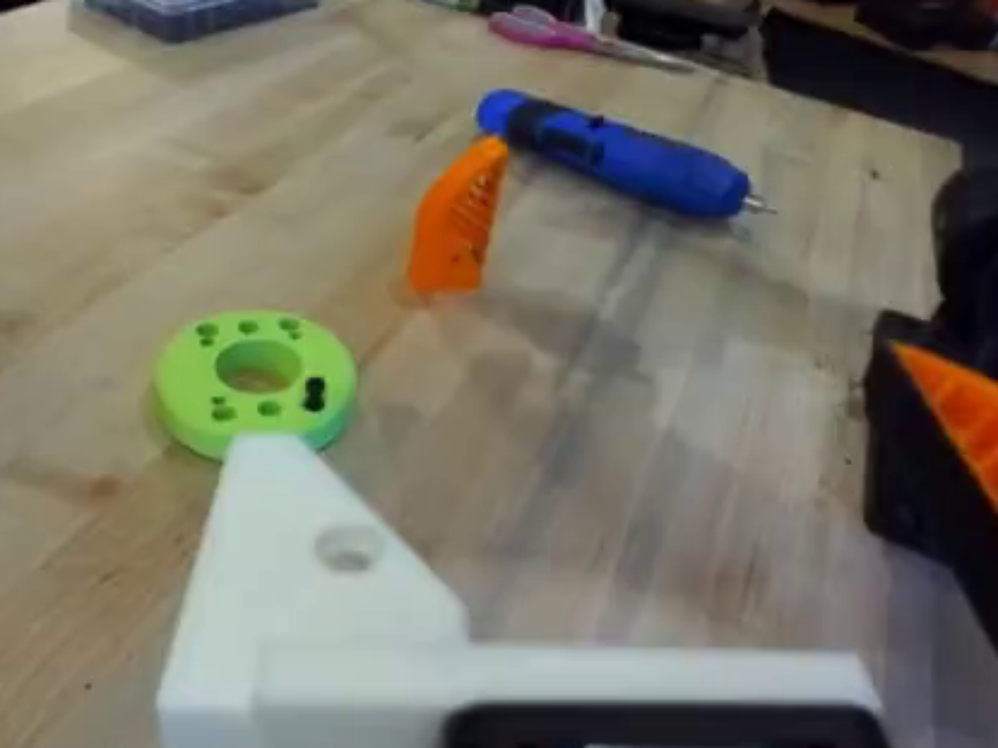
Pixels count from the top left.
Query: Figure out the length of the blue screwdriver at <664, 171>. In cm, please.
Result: about 22.6cm
